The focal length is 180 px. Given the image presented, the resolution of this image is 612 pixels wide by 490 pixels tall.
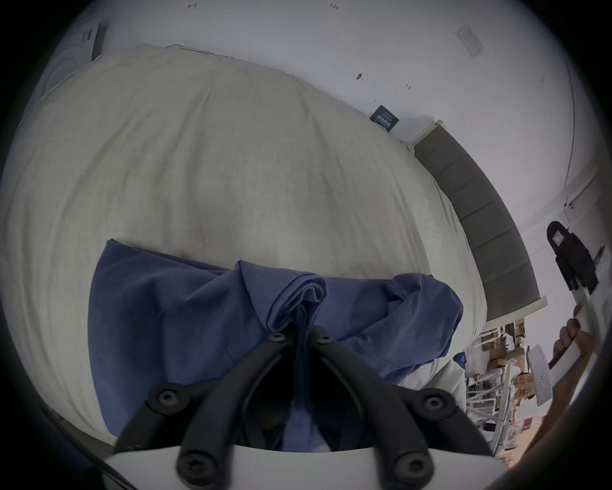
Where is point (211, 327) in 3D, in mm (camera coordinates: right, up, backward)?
(-67, -58, -110)

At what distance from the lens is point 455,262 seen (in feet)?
1.627

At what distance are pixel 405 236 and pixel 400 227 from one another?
0.021 m

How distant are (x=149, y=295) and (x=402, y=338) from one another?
0.249 m

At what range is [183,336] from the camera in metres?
0.099

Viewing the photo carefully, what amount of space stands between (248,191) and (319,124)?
316mm

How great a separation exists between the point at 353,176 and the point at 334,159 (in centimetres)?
5.0

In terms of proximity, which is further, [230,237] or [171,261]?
[230,237]

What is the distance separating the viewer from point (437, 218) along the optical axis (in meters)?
0.546

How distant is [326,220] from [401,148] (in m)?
0.905

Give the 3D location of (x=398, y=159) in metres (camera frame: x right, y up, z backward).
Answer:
(0.372, 0.345, -0.617)

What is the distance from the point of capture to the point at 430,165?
2.790ft

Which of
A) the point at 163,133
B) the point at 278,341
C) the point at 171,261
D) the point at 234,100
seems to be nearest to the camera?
the point at 278,341

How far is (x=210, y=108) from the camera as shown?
0.719ft

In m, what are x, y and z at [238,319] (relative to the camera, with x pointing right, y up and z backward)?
(-0.049, -0.053, -0.119)

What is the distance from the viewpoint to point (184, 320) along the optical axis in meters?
0.104

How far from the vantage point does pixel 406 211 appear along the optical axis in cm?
41.2

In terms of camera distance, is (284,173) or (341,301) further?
(284,173)

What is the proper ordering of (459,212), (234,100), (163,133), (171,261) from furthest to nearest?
(459,212), (234,100), (163,133), (171,261)

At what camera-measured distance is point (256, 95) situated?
1.024 feet

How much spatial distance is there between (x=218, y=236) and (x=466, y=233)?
96.5cm

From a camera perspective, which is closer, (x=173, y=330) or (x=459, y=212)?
(x=173, y=330)

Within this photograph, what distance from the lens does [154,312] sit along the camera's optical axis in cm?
9.6
